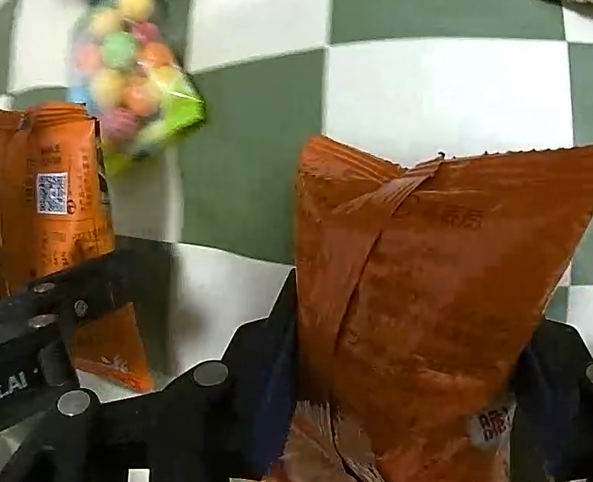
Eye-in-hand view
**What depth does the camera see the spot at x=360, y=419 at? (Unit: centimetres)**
9.4 centimetres

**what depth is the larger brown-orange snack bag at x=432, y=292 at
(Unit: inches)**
3.3 inches

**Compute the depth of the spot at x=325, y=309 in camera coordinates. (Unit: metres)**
0.093 metres

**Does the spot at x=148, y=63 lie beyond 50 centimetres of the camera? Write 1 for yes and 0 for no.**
0

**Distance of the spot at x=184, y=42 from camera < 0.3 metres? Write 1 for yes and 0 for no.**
1

